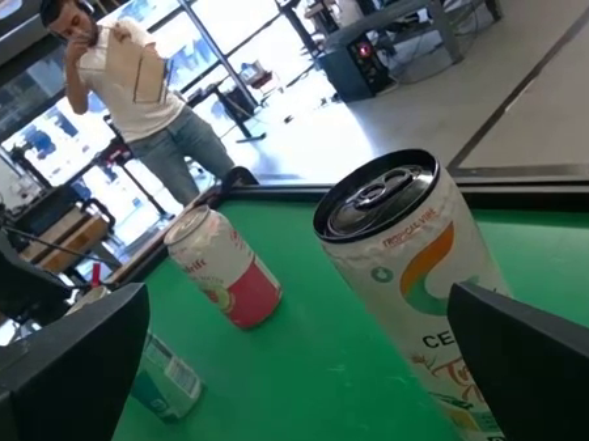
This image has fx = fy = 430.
Would it be false to say the pink-and-white can at (214,255) is to the right of the tall white can at (397,230) from the camera's view?

yes

To keep the tall white can at (397,230) from colliding with the pink-and-white can at (214,255), which sideways direction in the image should it not be moved, left or right?

left

